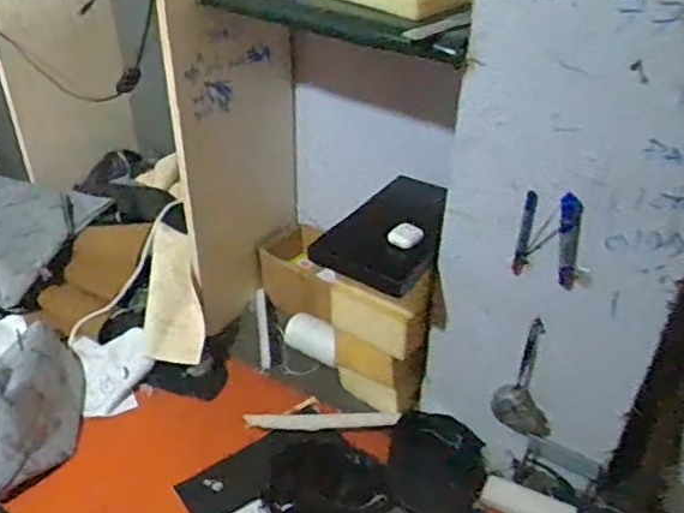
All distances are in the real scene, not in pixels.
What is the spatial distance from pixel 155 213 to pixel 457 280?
0.660m

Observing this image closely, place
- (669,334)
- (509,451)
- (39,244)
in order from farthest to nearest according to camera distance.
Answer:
(39,244), (509,451), (669,334)

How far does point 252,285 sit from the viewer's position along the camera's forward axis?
1.464m

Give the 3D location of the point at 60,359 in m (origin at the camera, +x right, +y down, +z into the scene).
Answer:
(-0.518, 0.190, 1.232)

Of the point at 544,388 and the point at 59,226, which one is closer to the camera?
the point at 544,388

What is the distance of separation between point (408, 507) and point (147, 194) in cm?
85.2

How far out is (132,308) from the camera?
1345mm

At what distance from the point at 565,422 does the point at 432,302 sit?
31.0 centimetres

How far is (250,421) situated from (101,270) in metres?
0.468

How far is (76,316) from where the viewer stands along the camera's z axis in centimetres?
136.8

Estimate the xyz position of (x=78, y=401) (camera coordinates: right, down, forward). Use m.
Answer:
(-0.486, 0.268, 1.234)

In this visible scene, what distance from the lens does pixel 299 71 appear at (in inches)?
52.35

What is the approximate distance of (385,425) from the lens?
1.201 meters

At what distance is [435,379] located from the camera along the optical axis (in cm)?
119.2

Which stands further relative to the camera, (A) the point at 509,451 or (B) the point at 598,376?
(A) the point at 509,451

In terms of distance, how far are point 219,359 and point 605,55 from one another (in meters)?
0.860

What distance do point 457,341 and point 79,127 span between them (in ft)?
3.275

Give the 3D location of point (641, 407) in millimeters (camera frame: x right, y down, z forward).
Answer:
(479, 242, 1076)

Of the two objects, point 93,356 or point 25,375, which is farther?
point 93,356

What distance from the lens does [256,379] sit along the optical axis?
1310 millimetres

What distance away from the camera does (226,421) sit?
1.205 meters

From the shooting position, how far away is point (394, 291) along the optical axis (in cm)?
105.8

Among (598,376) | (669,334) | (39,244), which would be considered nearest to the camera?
(669,334)
